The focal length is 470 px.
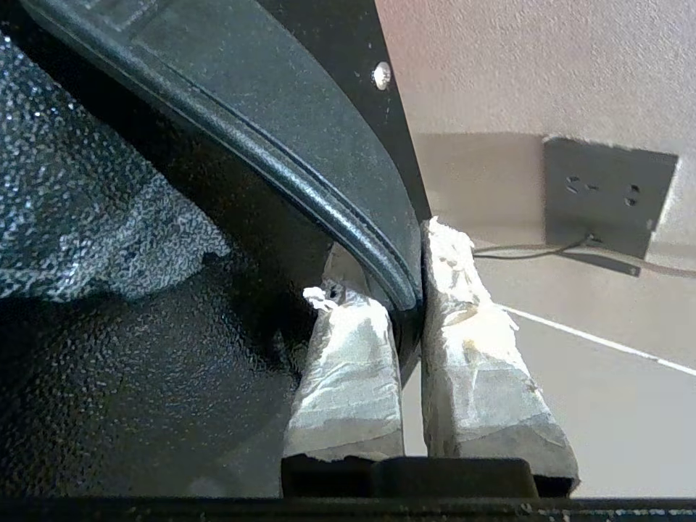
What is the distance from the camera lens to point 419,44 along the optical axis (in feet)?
1.067

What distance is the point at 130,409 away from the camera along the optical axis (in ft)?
0.390

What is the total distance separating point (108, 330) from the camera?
115mm

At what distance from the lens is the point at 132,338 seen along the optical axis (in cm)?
11.7

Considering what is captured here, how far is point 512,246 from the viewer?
1.656 ft

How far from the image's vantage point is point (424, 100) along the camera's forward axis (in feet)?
1.212

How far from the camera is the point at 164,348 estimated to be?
121mm

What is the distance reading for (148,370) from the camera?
0.119m

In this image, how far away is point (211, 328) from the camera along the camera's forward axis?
5.15 inches
